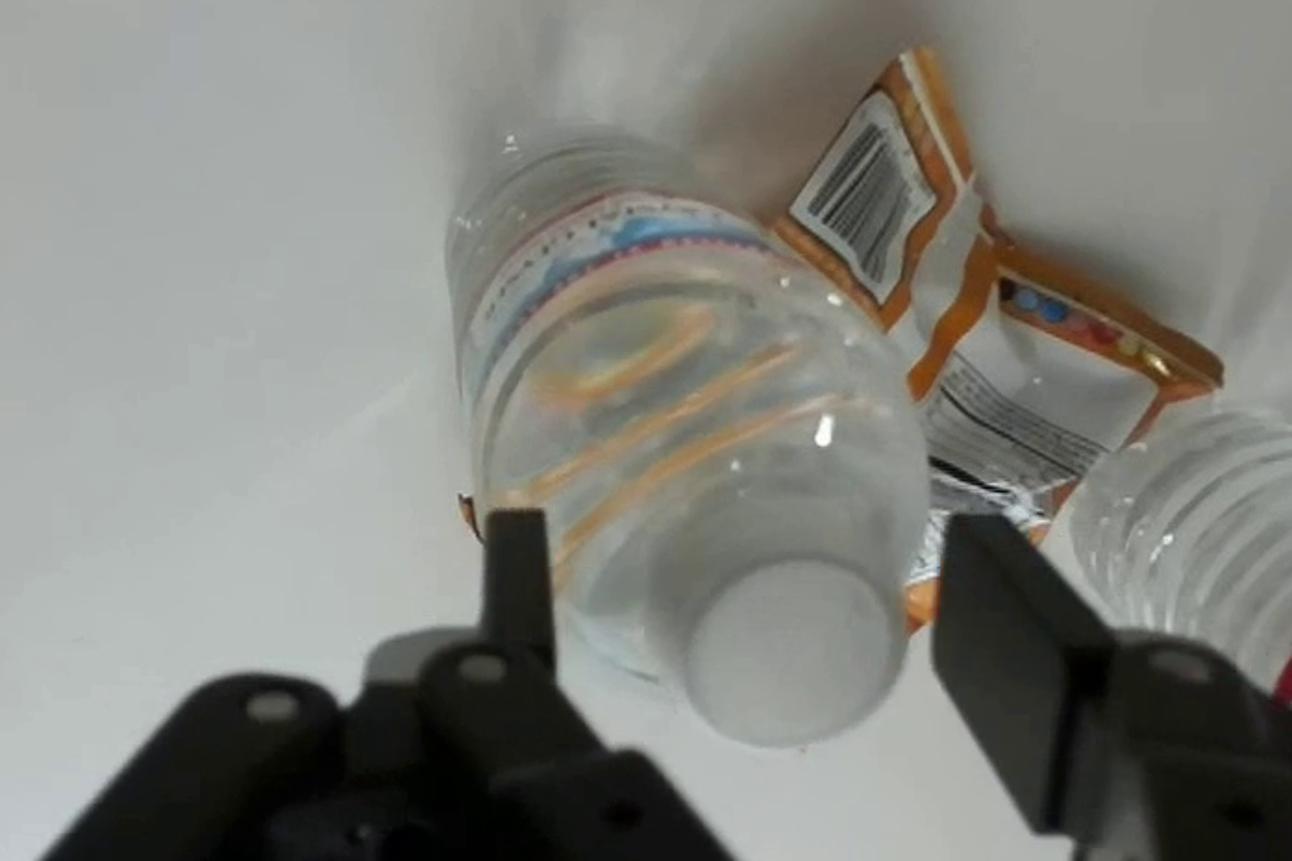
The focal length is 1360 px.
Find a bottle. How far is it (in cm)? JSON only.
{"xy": [689, 411], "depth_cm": 16.5}
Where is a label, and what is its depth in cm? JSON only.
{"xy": [622, 226], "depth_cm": 20.1}
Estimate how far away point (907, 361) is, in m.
0.309
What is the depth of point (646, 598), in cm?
16.0
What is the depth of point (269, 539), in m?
0.351
